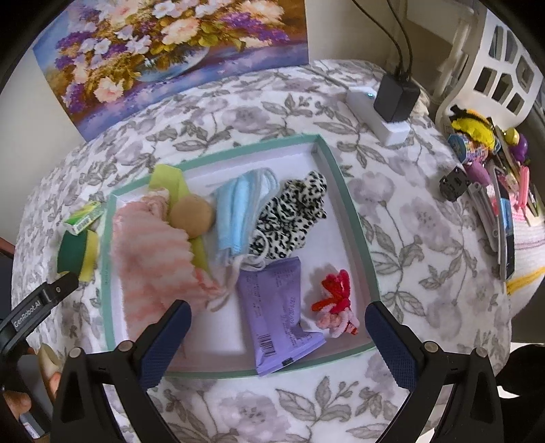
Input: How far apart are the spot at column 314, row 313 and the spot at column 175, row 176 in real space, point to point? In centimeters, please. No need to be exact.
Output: 22 cm
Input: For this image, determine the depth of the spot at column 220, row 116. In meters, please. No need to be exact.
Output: 0.29 m
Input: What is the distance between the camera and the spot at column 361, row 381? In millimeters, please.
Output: 162 mm
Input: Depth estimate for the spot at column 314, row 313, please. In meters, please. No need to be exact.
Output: 0.19 m
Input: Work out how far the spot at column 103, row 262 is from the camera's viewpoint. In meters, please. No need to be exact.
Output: 0.19 m
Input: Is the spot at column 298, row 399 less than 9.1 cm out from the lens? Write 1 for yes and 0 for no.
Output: 0
